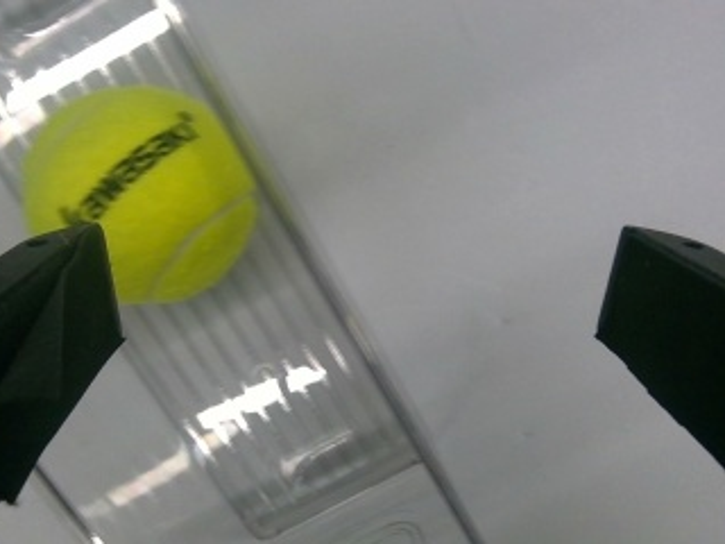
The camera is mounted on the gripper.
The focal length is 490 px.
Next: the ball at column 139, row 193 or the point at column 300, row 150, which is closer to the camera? The ball at column 139, row 193.
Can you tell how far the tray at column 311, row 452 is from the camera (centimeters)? About 21.8 cm.
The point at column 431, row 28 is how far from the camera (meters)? About 0.185 m.
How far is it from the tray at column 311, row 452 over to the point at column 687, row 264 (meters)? About 0.178 m.
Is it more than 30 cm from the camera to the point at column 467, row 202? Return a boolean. False
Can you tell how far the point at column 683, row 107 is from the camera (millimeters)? About 201 mm.
